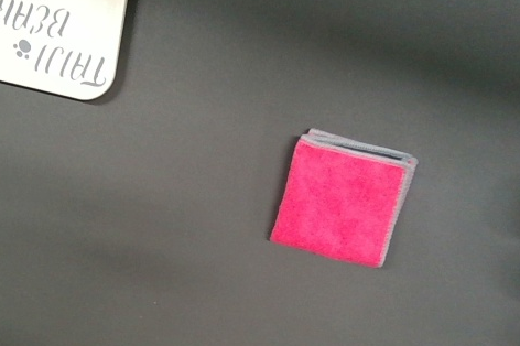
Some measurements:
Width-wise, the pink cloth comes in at 0.12 m.
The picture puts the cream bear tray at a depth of 0.45 m.
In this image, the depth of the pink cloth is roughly 0.44 m.
